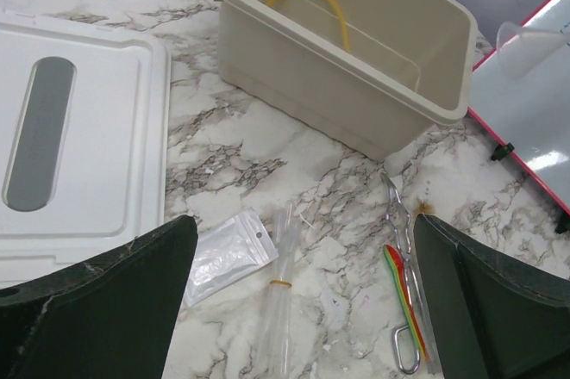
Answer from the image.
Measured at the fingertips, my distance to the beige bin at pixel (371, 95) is 26.6 centimeters.
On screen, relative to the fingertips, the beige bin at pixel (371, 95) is higher.
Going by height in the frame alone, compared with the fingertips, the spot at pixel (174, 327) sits lower.
